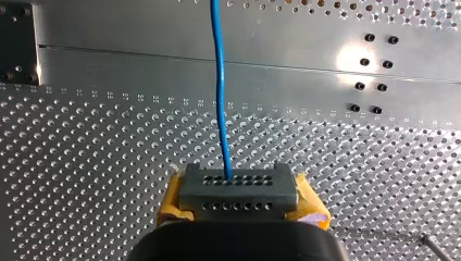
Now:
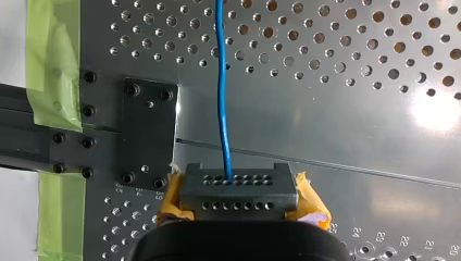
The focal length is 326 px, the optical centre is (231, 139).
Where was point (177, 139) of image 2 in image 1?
[40, 45]
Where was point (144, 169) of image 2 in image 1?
[18, 69]
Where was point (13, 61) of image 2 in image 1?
out of view
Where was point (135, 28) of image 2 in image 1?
out of view
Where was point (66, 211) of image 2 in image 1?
out of view
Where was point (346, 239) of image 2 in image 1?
[165, 106]
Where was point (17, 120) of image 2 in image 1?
out of view
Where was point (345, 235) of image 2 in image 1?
[163, 103]
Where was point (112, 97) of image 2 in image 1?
out of view
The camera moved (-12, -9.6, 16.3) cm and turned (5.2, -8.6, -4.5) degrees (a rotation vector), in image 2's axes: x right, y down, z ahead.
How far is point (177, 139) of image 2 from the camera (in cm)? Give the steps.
Match in image 1: (40, 45)
Lens distortion: small
Corrected for the turn = (40, 45) rotated by (-5.2, 8.6, 4.5) degrees = (110, 70)
Parallax in y = 70 - 139 = -69 px
Pixels from centre = 70 - 139 = -69 px
Depth = (focal length * move down - pixels from centre * move ahead) / parallax = (326 * (-9.6) - (-69) * 16.3) / (-69) = (-3129.6 - (-1124.7)) / (-69) = -2004.9 / (-69) = 29.1 cm
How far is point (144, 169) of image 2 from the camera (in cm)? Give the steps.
Match in image 1: (18, 69)
Lens distortion: small
Corrected for the turn = (18, 69) rotated by (-5.2, 8.6, 4.5) degrees = (89, 91)
Parallax in y = 91 - 169 = -78 px
Pixels from centre = 91 - 139 = -48 px
Depth = (focal length * move down - pixels from centre * move ahead) / parallax = (326 * (-9.6) - (-48) * 16.3) / (-78) = (-3129.6 - (-782.4)) / (-78) = -2347.2 / (-78) = 30.1 cm
